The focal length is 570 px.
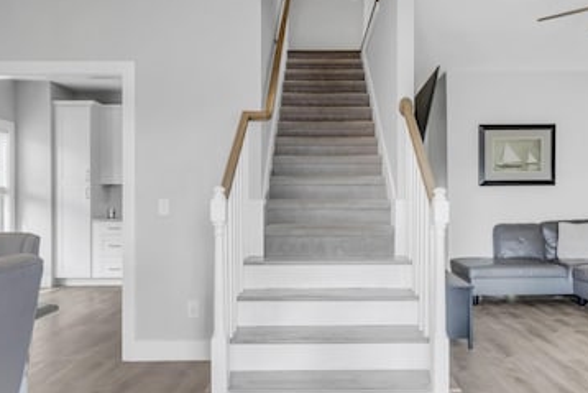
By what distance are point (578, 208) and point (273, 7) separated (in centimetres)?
426

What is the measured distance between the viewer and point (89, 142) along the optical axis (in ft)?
23.5

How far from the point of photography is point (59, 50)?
4.08 meters

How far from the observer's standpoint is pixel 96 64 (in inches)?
160

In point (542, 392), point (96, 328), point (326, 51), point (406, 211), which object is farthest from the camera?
point (326, 51)

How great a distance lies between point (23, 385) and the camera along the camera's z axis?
1.94 m

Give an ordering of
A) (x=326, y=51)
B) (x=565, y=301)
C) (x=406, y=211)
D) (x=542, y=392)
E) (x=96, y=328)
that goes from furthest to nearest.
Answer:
1. (x=326, y=51)
2. (x=565, y=301)
3. (x=96, y=328)
4. (x=406, y=211)
5. (x=542, y=392)

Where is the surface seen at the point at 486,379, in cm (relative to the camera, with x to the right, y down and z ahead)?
(121, 114, 347)

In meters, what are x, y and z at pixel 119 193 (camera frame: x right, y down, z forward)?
(-2.32, -0.04, 7.67)

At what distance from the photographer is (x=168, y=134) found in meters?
4.04

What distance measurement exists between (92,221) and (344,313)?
4832 mm

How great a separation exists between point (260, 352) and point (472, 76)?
4753mm

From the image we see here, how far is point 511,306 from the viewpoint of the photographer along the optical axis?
573 cm

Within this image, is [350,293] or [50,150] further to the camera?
[50,150]

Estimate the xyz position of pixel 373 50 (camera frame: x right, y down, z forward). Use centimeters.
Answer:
(78, -142, 549)

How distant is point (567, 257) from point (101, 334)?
4763 millimetres

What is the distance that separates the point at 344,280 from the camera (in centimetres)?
354

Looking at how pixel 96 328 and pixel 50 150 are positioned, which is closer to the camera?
pixel 96 328

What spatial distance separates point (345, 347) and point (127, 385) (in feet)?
4.59

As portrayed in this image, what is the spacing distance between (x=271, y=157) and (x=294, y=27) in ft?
11.6

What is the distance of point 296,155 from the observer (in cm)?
503

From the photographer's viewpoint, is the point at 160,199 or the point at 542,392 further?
the point at 160,199

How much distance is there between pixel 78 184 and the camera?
7196 mm
